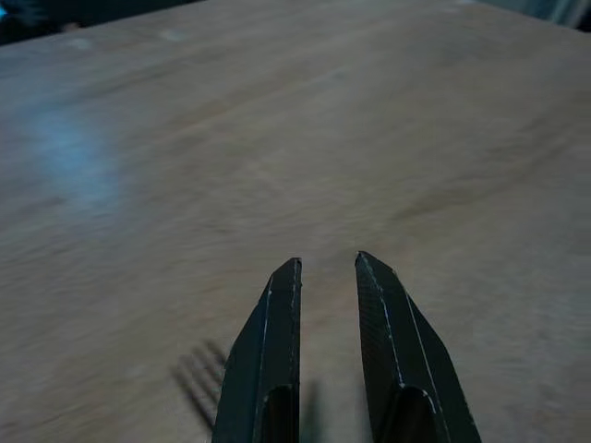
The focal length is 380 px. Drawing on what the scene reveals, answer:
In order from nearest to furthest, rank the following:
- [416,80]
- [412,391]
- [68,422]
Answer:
[412,391], [68,422], [416,80]

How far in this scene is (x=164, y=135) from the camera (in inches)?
11.00

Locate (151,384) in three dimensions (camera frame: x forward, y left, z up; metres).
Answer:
(0.154, 0.060, -0.068)

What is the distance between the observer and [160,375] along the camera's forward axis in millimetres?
156

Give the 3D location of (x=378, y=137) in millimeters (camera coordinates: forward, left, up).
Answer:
(282, -60, 61)

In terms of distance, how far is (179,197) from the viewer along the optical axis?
0.233 metres

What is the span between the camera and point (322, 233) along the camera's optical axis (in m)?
0.214

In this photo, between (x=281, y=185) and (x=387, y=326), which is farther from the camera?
(x=281, y=185)

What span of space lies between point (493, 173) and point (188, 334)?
0.219 m

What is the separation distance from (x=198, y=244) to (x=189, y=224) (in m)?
0.016

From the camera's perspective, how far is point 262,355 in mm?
71

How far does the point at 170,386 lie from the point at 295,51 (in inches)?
13.29

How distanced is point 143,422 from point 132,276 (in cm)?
7.3

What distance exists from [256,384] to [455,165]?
236 mm

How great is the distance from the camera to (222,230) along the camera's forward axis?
21.5 cm

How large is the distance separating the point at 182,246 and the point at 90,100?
190mm

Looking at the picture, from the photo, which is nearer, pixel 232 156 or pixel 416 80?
pixel 232 156

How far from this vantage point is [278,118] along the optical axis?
0.980 feet

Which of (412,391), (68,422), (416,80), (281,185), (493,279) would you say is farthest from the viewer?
(416,80)

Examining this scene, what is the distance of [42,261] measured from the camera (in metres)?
0.198

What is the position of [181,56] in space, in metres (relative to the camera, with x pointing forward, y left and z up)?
(0.368, 0.114, 0.159)

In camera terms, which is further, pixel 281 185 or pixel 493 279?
pixel 281 185

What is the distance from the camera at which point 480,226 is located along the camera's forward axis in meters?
0.221
